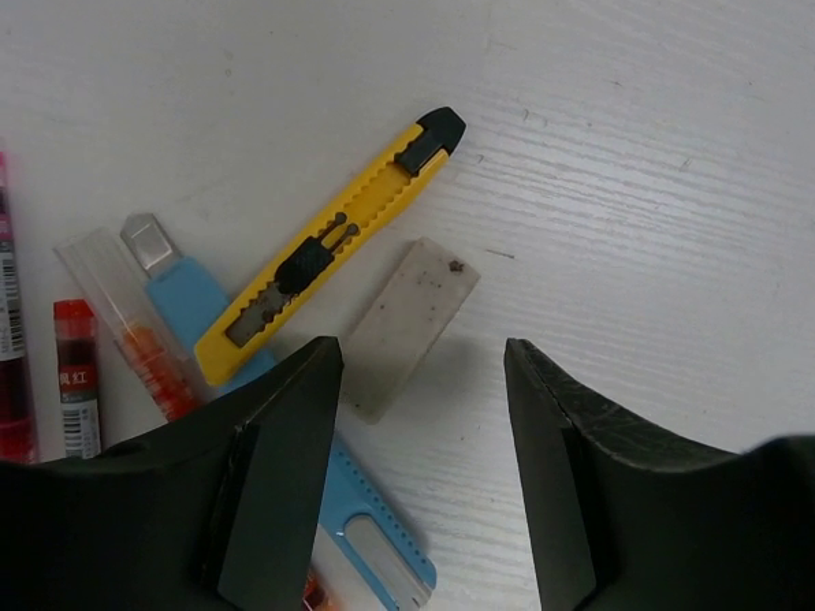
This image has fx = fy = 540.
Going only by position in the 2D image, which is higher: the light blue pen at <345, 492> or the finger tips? the finger tips
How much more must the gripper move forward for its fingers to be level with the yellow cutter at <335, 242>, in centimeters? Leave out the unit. 2.6
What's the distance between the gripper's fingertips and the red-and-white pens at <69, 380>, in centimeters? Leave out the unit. 10.0
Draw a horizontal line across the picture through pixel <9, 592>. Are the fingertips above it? yes
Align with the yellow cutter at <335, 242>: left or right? left
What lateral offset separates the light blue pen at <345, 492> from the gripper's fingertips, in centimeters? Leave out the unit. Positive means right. -2.3
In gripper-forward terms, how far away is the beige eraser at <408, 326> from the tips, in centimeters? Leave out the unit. 1.4
